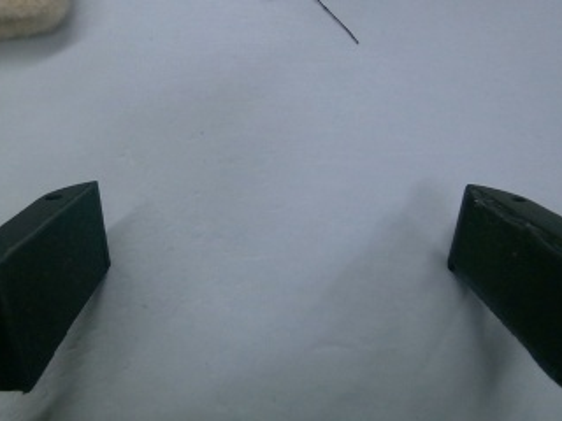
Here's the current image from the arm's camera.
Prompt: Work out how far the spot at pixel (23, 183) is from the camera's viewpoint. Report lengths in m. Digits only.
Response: 0.102

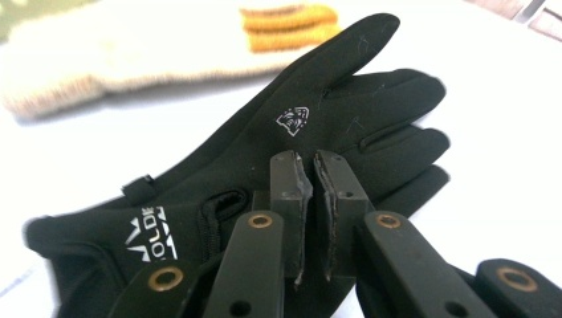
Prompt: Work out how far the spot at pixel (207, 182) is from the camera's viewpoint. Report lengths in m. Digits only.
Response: 0.098

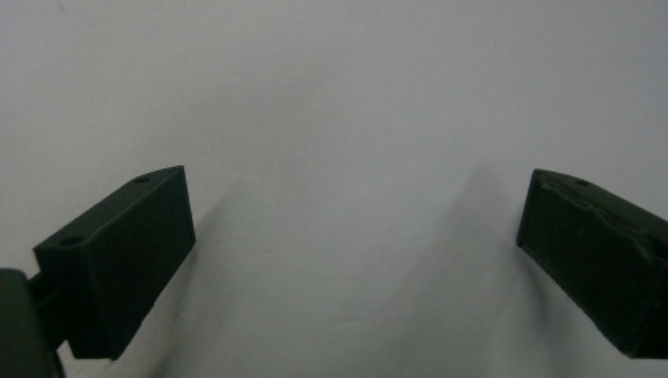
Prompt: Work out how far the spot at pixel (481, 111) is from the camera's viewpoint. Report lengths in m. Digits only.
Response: 0.123

